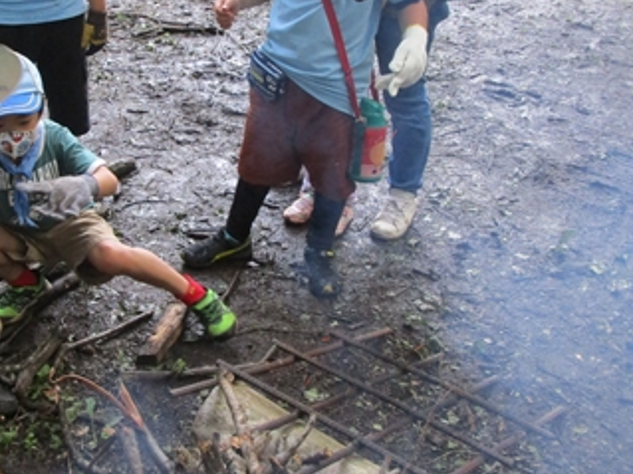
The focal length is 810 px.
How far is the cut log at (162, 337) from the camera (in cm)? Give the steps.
Opposite edges: (182, 304), (144, 365)
Real size ≈ 28.4 cm
Size in pixels = sqrt((182 - 144)^2 + (365 - 304)^2) = 72 px
Depth = focal length * real size / size in pixels = 810 * 28.4 / 72 = 319.5 cm
